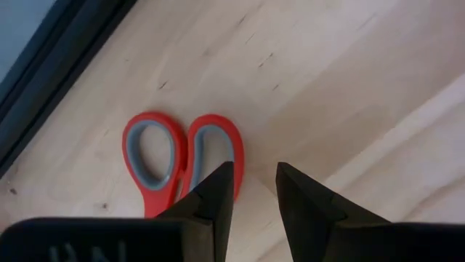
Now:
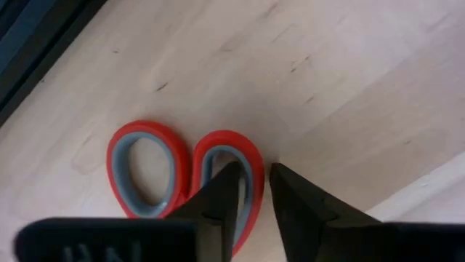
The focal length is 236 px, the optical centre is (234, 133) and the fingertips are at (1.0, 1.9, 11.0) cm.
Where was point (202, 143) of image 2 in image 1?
[194, 124]
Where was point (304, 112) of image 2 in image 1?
[273, 97]
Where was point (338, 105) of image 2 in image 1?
[298, 90]
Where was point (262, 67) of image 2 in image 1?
[238, 64]
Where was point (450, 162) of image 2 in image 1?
[398, 126]
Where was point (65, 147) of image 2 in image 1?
[91, 138]
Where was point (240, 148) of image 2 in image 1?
[223, 127]
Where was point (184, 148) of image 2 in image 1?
[182, 131]
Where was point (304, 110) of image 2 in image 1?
[273, 95]
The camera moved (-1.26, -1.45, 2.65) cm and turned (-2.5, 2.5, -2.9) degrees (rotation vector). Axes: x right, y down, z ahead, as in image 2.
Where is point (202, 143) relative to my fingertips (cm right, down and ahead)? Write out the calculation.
Match in image 1: (194, 124)
Lens distortion: small
Corrected for the turn = (194, 124) rotated by (2.5, -2.5, 2.9) degrees = (184, 111)
Disparity in y = 111 − 143 = -32 px
Pixels from centre = 111 − 133 = -22 px
Depth = (focal length × move down − pixels from centre × move ahead) / disparity = (236 × (-1.45) − (-22) × 2.65) / (-32) = (-342.2 − (-58.3)) / (-32) = -283.9 / (-32) = 8.9 cm
Right of the camera = (x − centre x) × depth / focal length = (202 − 234) × 8.9 / 236 = -1.2 cm
Down from the camera = (y − centre y) × depth / focal length = (143 − 133) × 8.9 / 236 = 0.4 cm
Offset = (right, down, depth) − fingertips = (-1.2, 0.4, 8.9) − (1.0, 1.9, 11.0) = (-2.2, -1.5, -2.1) cm
Would the fingertips close on that exact spot? no
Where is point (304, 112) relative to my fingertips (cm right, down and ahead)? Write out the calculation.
Match in image 1: (273, 97)
Lens distortion: small
Corrected for the turn = (273, 97) rotated by (2.5, -2.5, 2.9) degrees = (265, 88)
Disparity in x = 265 − 304 = -39 px
Pixels from centre = 265 − 234 = 31 px
Depth = (focal length × move right − pixels from centre × move ahead) / disparity = (236 × (-1.26) − 31 × 2.65) / (-39) = (-297.36 − 82.15) / (-39) = -379.51 / (-39) = 9.7 cm
Right of the camera = (x − centre x) × depth / focal length = (304 − 234) × 9.7 / 236 = 2.9 cm
Down from the camera = (y − centre y) × depth / focal length = (112 − 133) × 9.7 / 236 = -0.9 cm
Offset = (right, down, depth) − fingertips = (2.9, -0.9, 9.7) − (1.0, 1.9, 11.0) = (1.9, -2.8, -1.3) cm
Would the fingertips close on that exact spot? no
